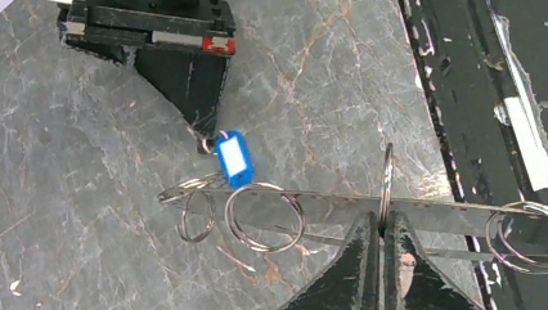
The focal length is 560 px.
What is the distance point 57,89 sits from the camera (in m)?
0.500

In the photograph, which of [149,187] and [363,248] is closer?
[363,248]

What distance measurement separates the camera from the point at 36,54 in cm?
51.8

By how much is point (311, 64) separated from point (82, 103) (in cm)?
19.0

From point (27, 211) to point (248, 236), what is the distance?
183 millimetres

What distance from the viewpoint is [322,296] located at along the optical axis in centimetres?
9.3

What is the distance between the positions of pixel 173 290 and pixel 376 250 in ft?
1.050

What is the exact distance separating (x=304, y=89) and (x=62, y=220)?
209 mm

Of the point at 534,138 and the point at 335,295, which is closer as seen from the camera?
the point at 335,295

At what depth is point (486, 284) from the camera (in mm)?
343

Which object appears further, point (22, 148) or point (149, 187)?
point (22, 148)

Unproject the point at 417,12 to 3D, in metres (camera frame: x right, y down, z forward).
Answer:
(0.110, -0.110, 0.415)

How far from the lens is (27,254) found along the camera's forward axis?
1.517 ft

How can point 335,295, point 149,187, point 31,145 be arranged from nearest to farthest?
point 335,295, point 149,187, point 31,145

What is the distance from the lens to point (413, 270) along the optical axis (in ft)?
0.334

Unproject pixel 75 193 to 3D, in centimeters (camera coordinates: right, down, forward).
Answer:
(-14.8, 3.0, 46.5)

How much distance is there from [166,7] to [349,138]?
0.490 feet

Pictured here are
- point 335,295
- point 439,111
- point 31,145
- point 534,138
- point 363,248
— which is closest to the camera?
point 335,295

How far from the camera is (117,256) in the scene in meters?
0.437

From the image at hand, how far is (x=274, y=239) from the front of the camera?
0.401 meters

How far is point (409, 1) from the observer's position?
41.9cm

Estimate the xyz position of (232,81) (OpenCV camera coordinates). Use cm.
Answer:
(-3.0, -5.7, 44.9)

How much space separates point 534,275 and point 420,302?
0.960 ft
